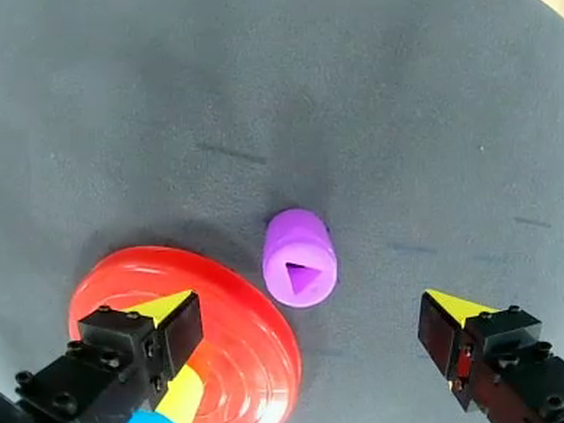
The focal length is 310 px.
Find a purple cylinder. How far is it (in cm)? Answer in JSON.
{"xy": [298, 260], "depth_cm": 11.9}
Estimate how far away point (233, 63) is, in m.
0.156
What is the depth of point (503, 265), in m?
0.191
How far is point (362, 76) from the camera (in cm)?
16.5
